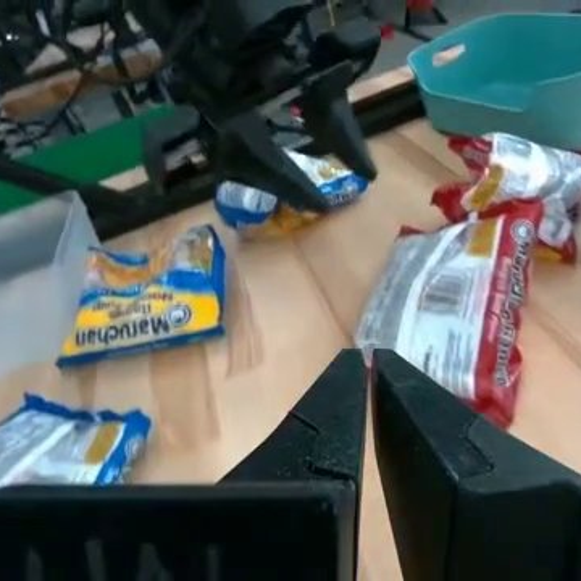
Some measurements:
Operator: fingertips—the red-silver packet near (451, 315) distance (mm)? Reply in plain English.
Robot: Distance from the claw tips to the red-silver packet near (451, 315) is estimated at 205 mm.
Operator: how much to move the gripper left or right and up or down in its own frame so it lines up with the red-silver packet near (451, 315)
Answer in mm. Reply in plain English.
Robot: In gripper coordinates, pointing the fingers straight at the red-silver packet near (451, 315) calls for a shift of 61 mm to the right and 67 mm down.
